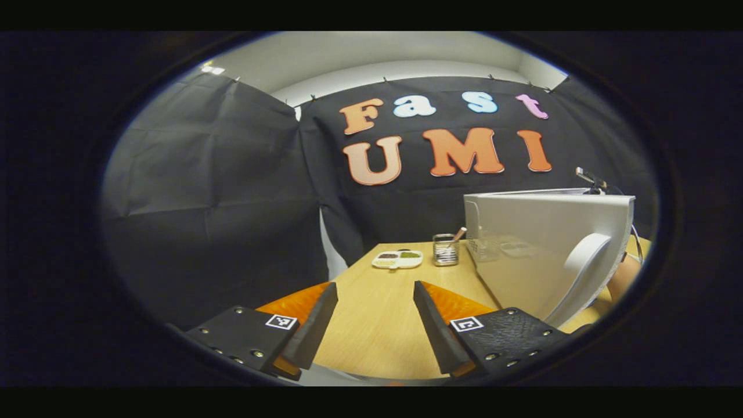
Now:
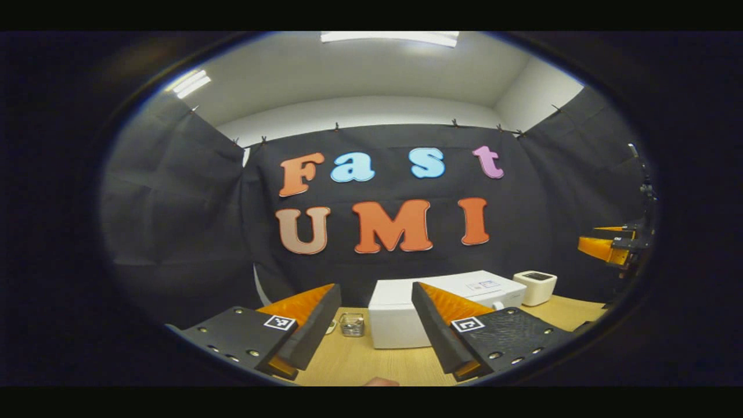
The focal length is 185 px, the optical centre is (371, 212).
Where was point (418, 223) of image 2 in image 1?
[487, 147]
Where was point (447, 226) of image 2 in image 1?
[513, 153]
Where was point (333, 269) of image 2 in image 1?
[409, 196]
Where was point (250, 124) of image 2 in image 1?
[295, 90]
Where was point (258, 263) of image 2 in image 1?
[325, 206]
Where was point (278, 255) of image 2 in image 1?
[345, 194]
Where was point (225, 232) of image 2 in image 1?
[290, 174]
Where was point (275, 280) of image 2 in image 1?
[341, 222]
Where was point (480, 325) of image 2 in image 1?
on the gripper
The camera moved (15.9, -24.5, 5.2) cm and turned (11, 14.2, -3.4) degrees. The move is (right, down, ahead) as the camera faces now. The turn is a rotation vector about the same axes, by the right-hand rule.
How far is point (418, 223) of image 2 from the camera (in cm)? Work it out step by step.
Match in image 1: (487, 147)
Lens distortion: too large to triangulate
Depth by eye ≈ 93.8 cm
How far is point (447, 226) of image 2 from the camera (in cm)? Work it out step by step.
Match in image 1: (513, 153)
Lens distortion: too large to triangulate
Depth by eye ≈ 93.0 cm
